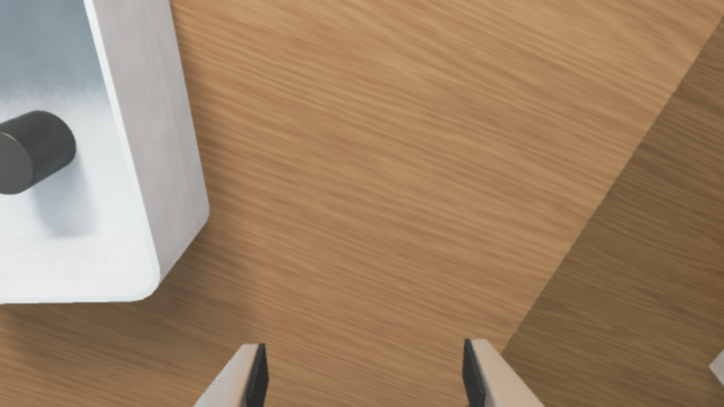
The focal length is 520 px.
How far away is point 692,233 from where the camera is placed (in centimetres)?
138.9

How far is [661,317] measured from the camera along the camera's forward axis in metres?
1.500

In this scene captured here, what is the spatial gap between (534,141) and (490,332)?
158 millimetres

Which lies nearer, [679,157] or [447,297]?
[447,297]

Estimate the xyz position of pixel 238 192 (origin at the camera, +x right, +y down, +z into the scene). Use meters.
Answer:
(-0.089, -0.008, 0.379)

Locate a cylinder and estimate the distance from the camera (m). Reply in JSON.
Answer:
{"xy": [33, 149], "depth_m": 0.325}

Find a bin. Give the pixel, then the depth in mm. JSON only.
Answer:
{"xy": [93, 193], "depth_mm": 383}

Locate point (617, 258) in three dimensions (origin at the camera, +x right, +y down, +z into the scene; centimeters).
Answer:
(69.6, 15.0, 143.2)

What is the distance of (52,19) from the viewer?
33.4cm

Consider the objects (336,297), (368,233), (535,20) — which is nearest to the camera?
(535,20)

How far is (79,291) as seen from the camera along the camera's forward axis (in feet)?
1.055

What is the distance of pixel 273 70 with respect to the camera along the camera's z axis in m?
0.341

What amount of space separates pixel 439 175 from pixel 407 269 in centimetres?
7.9

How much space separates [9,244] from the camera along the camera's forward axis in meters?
0.387

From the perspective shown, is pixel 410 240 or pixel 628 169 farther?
pixel 628 169

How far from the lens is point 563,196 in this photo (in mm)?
365

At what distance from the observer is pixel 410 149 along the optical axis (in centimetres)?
35.8

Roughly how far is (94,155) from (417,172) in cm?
22.8

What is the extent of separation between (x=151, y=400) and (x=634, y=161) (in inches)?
49.21
